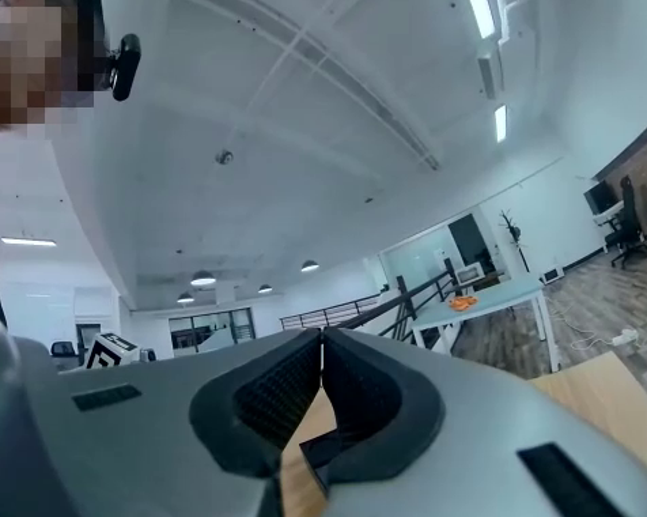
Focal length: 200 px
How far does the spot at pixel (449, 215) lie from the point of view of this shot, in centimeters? 449.7 cm
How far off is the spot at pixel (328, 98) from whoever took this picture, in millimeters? 2181 mm
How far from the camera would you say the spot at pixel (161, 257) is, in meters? 5.049 m
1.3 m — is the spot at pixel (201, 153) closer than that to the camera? no
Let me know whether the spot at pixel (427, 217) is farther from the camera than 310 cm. yes
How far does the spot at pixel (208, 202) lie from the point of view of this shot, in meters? 3.556 m
